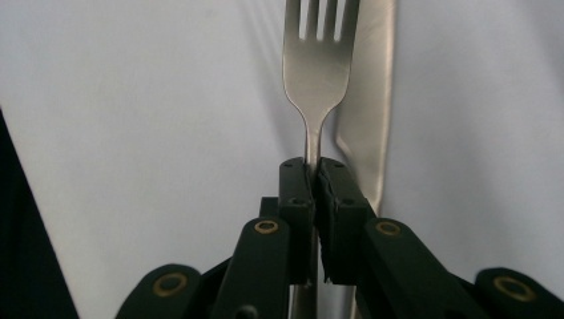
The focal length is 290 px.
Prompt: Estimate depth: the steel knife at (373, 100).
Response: Roughly 4.9 inches from the viewpoint.

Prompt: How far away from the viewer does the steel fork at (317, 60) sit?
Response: 3.6 inches from the camera.

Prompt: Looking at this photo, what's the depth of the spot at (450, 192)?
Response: About 4.8 inches.

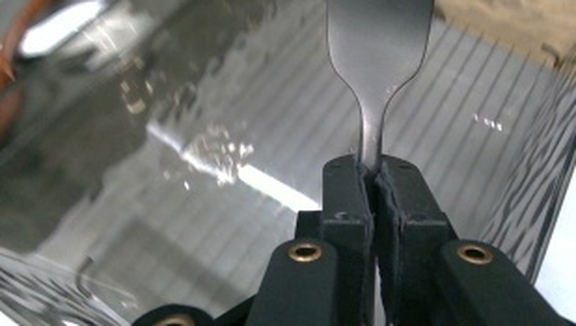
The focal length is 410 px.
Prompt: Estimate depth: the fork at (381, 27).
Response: Roughly 3.4 inches from the viewpoint.

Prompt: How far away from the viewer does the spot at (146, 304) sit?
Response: 7.4 inches from the camera.

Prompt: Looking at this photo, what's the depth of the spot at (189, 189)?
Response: About 8.2 inches.

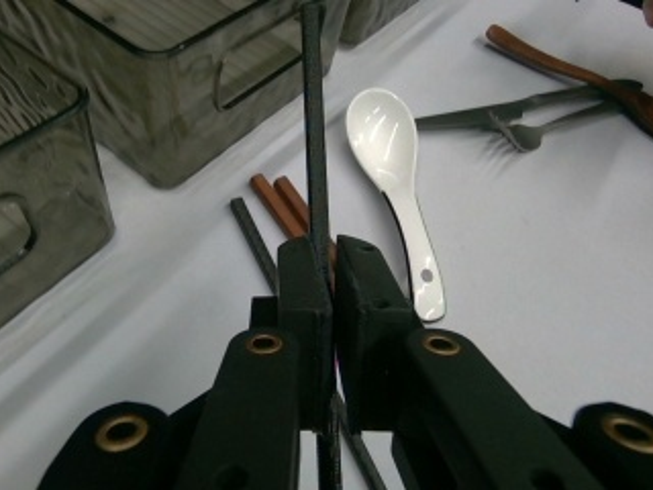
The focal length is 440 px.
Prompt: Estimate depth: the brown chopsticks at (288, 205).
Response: Roughly 8.8 inches from the viewpoint.

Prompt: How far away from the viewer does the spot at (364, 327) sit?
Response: 3.0 inches from the camera.

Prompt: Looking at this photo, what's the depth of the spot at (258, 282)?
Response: About 7.9 inches.

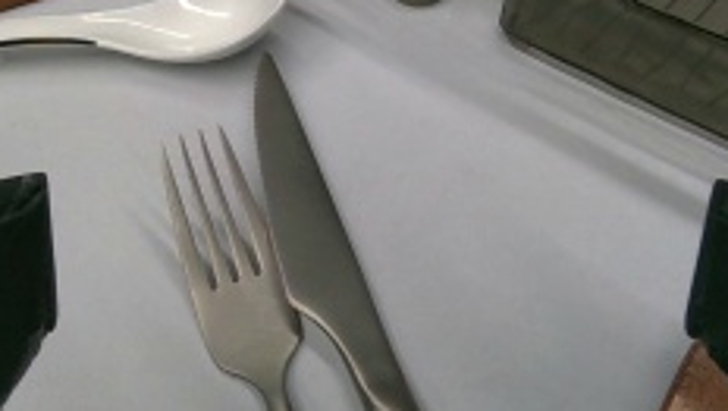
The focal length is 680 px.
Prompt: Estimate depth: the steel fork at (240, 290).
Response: Roughly 6.7 inches from the viewpoint.

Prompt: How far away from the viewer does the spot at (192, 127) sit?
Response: 8.2 inches from the camera.

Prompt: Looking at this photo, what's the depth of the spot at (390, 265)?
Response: About 7.0 inches.

